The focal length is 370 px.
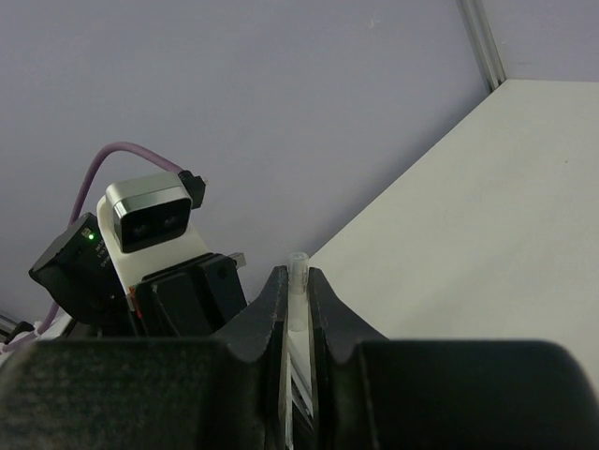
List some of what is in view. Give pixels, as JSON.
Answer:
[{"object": "small clear pen cap", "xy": [299, 273]}]

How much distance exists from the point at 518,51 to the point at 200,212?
0.692 meters

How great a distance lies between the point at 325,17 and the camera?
62.5 centimetres

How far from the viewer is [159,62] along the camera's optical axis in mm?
559

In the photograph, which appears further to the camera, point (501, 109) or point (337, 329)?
point (501, 109)

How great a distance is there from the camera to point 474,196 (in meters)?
0.620

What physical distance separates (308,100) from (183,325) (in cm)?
55.3

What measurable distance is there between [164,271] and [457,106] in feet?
2.547

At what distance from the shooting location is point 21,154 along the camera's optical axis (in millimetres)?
538

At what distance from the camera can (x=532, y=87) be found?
72.0 cm

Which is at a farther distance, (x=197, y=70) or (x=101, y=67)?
(x=197, y=70)

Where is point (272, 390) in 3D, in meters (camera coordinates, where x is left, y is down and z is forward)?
(0.006, 0.033, 0.076)

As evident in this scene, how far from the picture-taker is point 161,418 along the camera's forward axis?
0.099ft

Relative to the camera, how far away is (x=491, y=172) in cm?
63.2

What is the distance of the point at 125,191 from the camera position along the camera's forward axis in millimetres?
197

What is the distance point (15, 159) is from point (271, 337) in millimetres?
635

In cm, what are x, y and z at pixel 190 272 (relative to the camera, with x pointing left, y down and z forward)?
(6.9, 2.6, 22.3)

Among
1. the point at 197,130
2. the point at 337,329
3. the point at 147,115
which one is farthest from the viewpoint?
the point at 197,130
